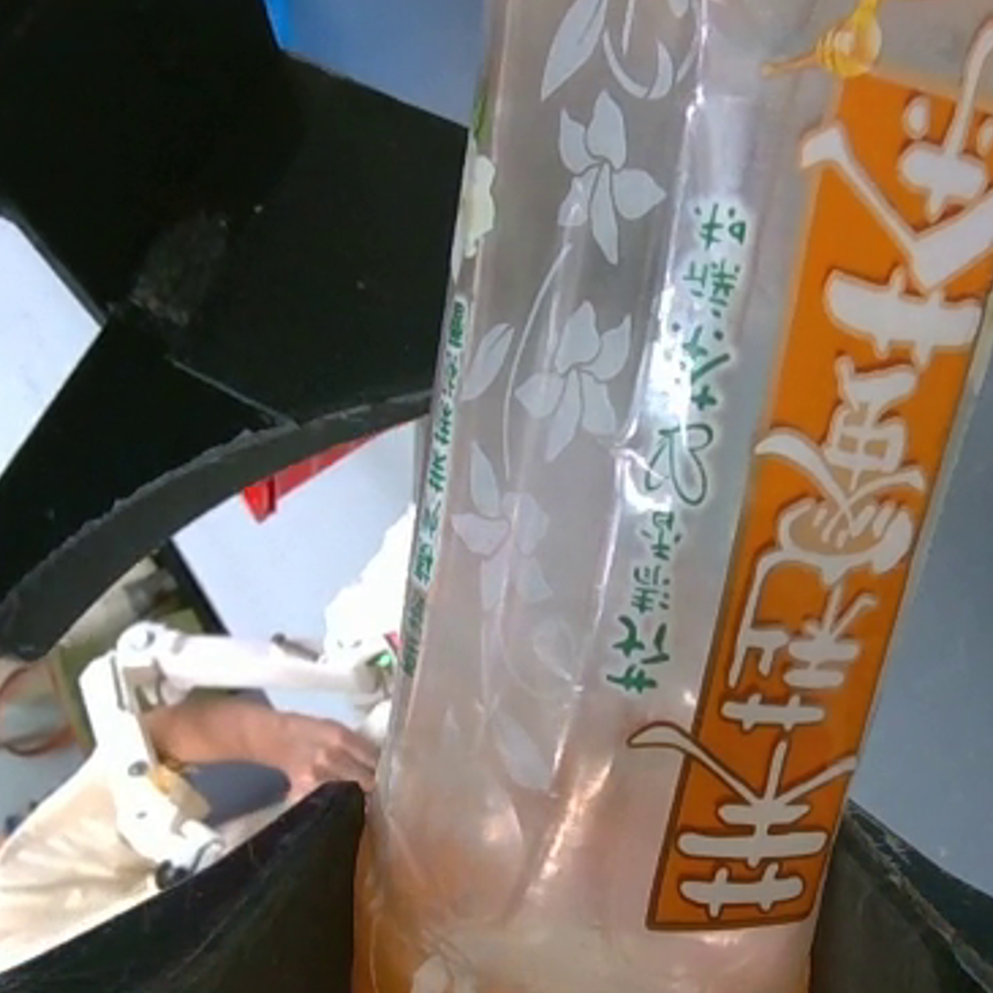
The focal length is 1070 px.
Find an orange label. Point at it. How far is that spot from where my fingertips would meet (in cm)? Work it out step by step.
Where the fingertips would meet: pixel (582, 763), depth ~ 14.9 cm
Orange label: pixel (918, 175), depth ~ 8.5 cm
Ahead = object depth - fingertip depth = 8.5 - 14.9 = -6.4 cm
Right of the fingertips ~ 2.8 cm
Down from the fingertips ~ -5.5 cm
Total distance = sqrt(ahead**2 + right**2 + down**2) = sqrt((-6.4)**2 + 2.8**2 + (-5.5)**2) = 8.9 cm
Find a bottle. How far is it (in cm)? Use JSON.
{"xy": [754, 180], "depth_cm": 8.4}
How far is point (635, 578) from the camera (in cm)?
9.6
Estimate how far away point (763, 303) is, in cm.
8.8
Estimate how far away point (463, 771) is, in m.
0.107
